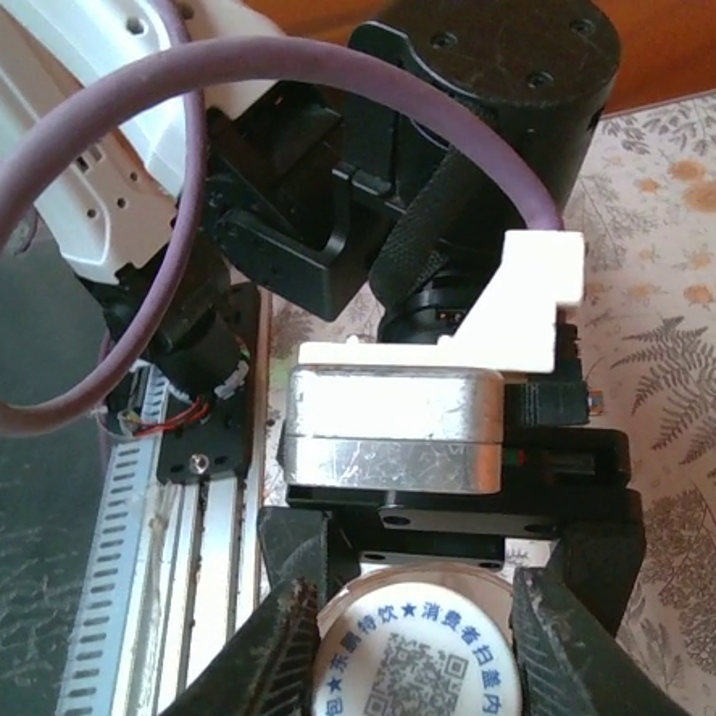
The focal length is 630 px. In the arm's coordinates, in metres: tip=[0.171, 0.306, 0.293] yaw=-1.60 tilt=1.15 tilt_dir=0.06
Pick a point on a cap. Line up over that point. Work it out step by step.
Cap: pixel (421, 697)
Where the gripper would land: (412, 603)
Gap right in the picture ~ 0.001 m
Gap up in the picture ~ -0.014 m
Picture right, in the arm's axes = (cos(yaw), sin(yaw)) = (cos(-1.60), sin(-1.60)) = (-0.029, -1.000)
Picture up, in the arm's axes = (-sin(yaw), cos(yaw)) = (1.000, -0.029)
Move = gap right * picture right + gap up * picture up = 0.001 * (-0.029, -1.000) + (-0.014) * (1.000, -0.029) = (-0.014, -0.001) m
Goal = tip + move = (0.171, 0.306) + (-0.014, -0.001) = (0.157, 0.305) m
Length of the move = sqrt((-0.014)**2 + (-0.001)**2) = 0.014 m
Lined up before moving (within 0.02 m)? 0.014 < 0.02, so yes
